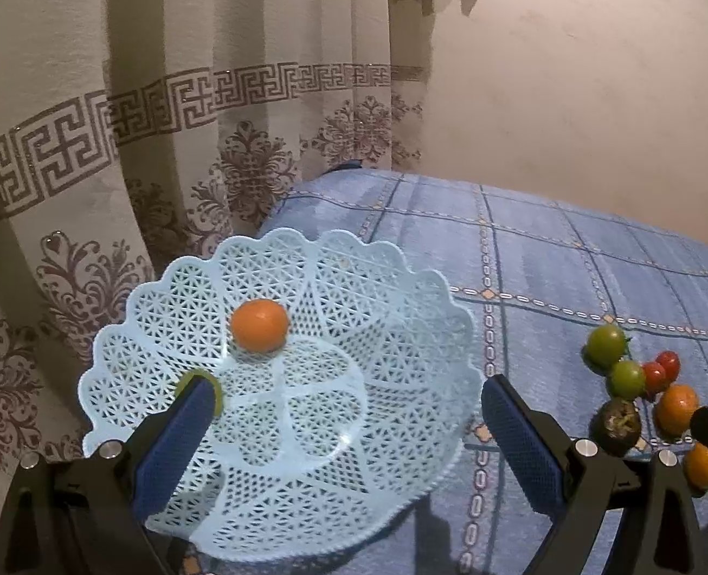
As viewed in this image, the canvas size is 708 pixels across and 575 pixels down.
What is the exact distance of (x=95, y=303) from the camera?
0.170 metres

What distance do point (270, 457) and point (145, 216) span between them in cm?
25.2

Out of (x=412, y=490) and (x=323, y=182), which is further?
(x=323, y=182)

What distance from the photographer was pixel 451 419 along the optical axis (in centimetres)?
14.0

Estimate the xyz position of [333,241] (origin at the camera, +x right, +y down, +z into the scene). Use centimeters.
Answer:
(-1.5, -3.3, 24.2)

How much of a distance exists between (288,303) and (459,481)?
0.554 ft

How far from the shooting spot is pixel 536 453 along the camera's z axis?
0.070m

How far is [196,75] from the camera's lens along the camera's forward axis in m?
0.203

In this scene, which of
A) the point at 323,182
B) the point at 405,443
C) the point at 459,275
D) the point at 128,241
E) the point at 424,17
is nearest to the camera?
the point at 405,443

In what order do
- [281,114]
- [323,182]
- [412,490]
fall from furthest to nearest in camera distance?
1. [323,182]
2. [281,114]
3. [412,490]

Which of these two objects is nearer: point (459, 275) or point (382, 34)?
point (459, 275)

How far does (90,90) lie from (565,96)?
3.847 feet

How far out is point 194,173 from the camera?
0.801 ft

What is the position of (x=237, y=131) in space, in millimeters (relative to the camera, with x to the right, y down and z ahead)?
(-144, -194, 366)

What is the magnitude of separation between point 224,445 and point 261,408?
0.033 metres

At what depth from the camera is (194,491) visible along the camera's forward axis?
0.420 ft

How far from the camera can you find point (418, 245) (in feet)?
1.066

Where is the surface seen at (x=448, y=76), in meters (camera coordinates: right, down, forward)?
(0.310, -0.680, 0.894)

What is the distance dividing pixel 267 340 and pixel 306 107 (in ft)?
1.496

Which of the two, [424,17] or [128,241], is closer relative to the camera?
[128,241]

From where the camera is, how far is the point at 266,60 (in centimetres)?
32.0

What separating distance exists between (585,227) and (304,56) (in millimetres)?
501

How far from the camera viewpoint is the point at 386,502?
0.374ft
